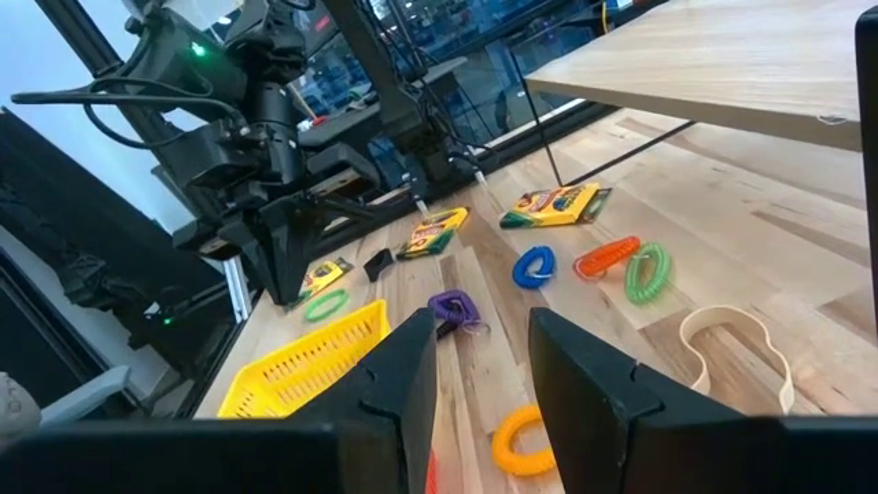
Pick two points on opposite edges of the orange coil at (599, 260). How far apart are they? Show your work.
Real span ≈ 5.7 cm
Opposite edges: (577, 272), (639, 241)
Span in the image = √((639 − 577)² + (272 − 241)²) = 69 px
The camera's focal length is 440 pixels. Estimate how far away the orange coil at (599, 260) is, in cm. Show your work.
Distance from the camera = focal length × real span / span in the image = 440 × 5.7 / 69 = 36.3 cm
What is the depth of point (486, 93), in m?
3.574
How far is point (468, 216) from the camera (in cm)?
61.9
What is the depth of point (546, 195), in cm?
53.3
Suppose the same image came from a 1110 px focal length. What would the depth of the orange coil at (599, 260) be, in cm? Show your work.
Distance from the camera = focal length × real span / span in the image = 1110 × 5.7 / 69 = 91.7 cm
